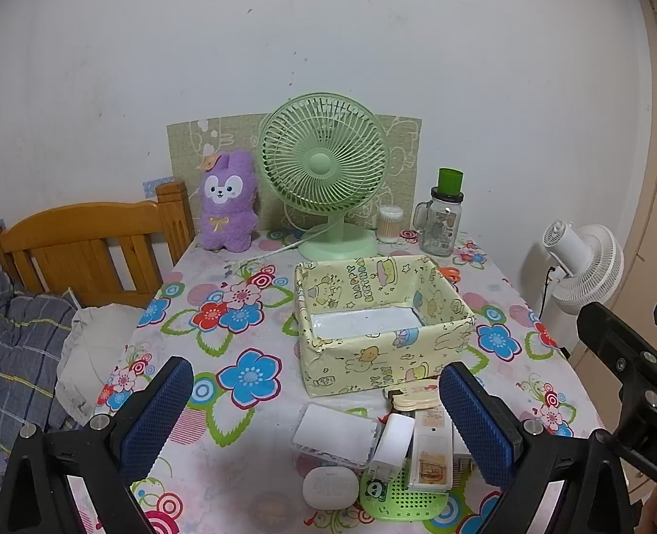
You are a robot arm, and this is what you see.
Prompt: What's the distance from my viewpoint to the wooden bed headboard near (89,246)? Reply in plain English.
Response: Somewhere near 67.4 cm.

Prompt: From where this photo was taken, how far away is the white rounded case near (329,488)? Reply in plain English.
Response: It's roughly 22.2 cm from the lens.

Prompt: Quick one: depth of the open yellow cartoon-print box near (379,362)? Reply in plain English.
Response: It's 30.8 cm away.

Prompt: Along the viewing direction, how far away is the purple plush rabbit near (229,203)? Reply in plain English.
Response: Maybe 59.5 cm.

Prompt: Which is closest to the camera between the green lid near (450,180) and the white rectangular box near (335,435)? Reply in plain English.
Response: The white rectangular box is closer to the camera.

